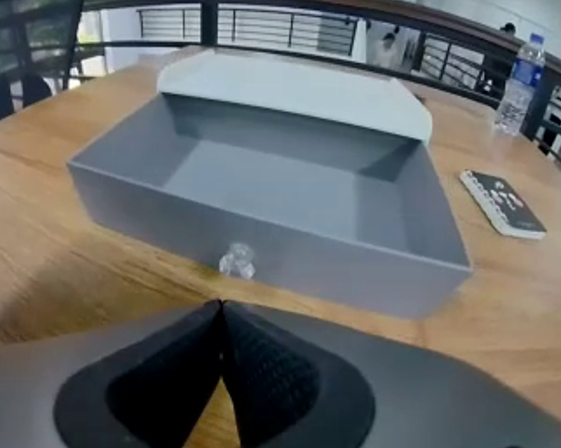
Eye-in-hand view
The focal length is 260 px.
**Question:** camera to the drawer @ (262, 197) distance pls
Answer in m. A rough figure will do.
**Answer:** 0.21 metres, roughly.

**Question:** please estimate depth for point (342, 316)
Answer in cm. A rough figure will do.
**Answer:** It's roughly 16 centimetres from the lens.

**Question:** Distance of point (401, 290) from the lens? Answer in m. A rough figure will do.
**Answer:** Estimated at 0.14 metres.

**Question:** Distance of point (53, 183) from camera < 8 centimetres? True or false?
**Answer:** False

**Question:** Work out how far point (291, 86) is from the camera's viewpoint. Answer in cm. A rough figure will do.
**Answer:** Close to 23 centimetres.

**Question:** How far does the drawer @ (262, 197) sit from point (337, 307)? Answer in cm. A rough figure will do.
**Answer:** Around 10 centimetres.

